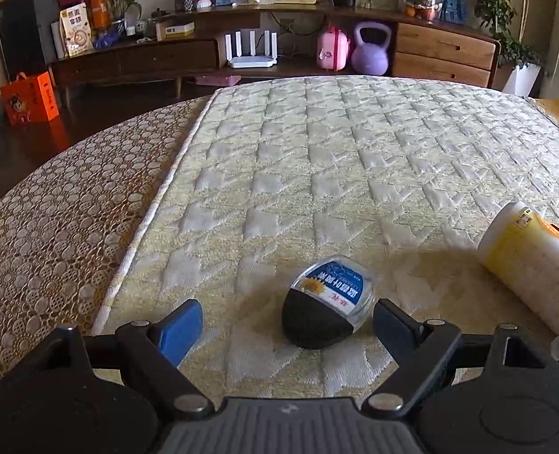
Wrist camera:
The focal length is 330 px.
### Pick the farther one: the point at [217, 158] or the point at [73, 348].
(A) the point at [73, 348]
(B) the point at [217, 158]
(B) the point at [217, 158]

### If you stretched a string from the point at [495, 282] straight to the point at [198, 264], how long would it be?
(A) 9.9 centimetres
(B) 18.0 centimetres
(B) 18.0 centimetres

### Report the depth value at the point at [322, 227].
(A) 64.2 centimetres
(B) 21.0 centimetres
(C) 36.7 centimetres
(B) 21.0 centimetres

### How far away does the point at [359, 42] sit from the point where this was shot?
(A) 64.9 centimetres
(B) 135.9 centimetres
(B) 135.9 centimetres

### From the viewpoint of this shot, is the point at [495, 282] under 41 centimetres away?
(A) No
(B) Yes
(B) Yes

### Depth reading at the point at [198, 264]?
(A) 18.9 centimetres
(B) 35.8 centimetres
(A) 18.9 centimetres

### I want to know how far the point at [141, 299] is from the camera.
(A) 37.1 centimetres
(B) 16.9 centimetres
(B) 16.9 centimetres

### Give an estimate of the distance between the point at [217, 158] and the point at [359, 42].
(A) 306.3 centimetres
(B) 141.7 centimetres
(B) 141.7 centimetres

